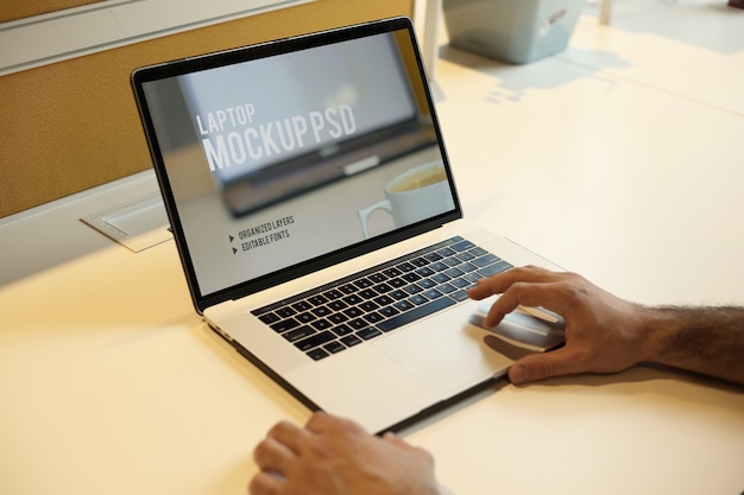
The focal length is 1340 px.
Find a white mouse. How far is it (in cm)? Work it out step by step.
Pixel: (525, 327)
Edges: (470, 318), (565, 334)
Apparent span = √((565 − 470)² + (334 − 318)²) = 96 px
Real span ≈ 9.6 cm
Distance from the camera = focal length × real span ÷ apparent span = 1340 × 9.6 ÷ 96 = 134.0 cm
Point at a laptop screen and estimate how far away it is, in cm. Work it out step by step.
Pixel: (295, 152)
Edges: (159, 181), (435, 124)
Apparent span = √((435 − 159)² + (181 − 124)²) = 282 px
Real span ≈ 29.9 cm
Distance from the camera = focal length × real span ÷ apparent span = 1340 × 29.9 ÷ 282 = 142.1 cm
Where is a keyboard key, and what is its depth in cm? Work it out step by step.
Pixel: (415, 313)
Edges: (379, 328), (453, 300)
Apparent span = √((453 − 379)² + (328 − 300)²) = 79 px
Real span ≈ 8.0 cm
Distance from the camera = focal length × real span ÷ apparent span = 1340 × 8.0 ÷ 79 = 135.7 cm
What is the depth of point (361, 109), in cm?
147.8
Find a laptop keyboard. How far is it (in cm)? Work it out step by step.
Pixel: (382, 298)
Edges: (277, 331), (498, 258)
Apparent span = √((498 − 277)² + (331 − 258)²) = 233 px
Real span ≈ 24.0 cm
Distance from the camera = focal length × real span ÷ apparent span = 1340 × 24.0 ÷ 233 = 138.0 cm
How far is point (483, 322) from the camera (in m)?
1.349
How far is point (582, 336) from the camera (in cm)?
130.0
